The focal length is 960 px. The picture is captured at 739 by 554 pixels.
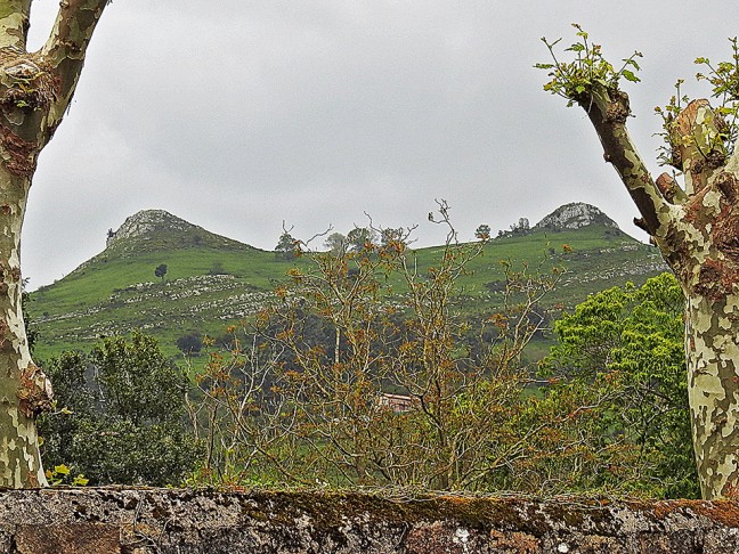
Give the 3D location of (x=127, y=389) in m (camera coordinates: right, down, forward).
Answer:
(-5.88, 2.73, 22.93)

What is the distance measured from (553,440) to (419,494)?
21.2ft

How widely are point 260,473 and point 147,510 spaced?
5.66m

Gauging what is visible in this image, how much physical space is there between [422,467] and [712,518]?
4995 millimetres

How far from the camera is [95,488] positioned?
398cm

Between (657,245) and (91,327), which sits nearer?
(657,245)

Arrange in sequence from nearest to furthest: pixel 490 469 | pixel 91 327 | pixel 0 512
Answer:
pixel 0 512, pixel 490 469, pixel 91 327

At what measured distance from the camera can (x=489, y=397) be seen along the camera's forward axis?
989cm

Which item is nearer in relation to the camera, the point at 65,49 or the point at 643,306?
the point at 65,49

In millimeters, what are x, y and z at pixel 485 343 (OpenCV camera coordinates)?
(1386, 803, 11601)

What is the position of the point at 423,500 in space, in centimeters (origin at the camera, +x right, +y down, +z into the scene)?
(25, 103, 440)

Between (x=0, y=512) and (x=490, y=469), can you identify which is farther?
(x=490, y=469)

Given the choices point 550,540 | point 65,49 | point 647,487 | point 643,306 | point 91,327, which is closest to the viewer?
point 550,540

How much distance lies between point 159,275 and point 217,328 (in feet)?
55.8

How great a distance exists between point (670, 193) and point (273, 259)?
63.1 m

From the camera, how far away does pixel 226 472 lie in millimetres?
7846

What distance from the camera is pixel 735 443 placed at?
6870mm

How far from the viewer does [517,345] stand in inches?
412

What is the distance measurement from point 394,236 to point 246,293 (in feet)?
158

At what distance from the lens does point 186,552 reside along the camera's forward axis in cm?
392

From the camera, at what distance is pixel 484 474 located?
9.70 m

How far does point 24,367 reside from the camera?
570 centimetres

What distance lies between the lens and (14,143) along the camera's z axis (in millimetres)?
5887
